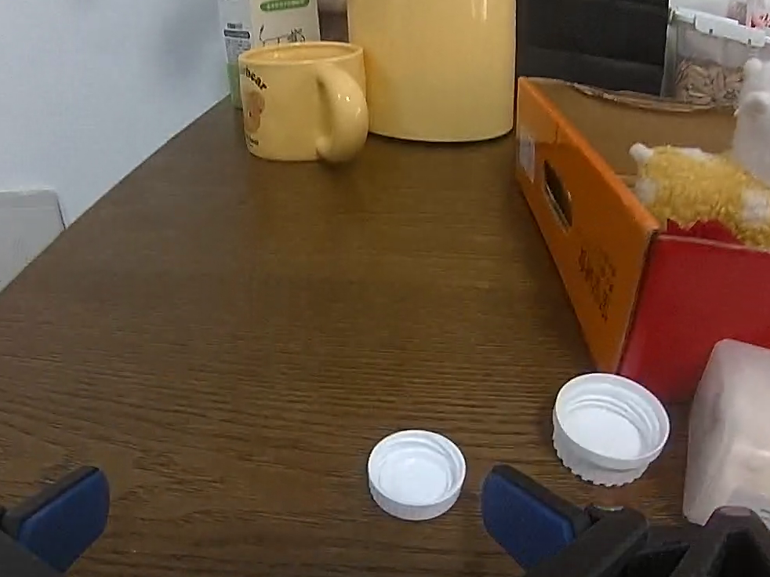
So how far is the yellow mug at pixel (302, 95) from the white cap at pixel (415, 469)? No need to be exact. Approximately 29 cm.
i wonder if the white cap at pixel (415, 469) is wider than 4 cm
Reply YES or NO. NO.
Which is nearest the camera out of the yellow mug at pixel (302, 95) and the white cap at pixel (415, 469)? The white cap.
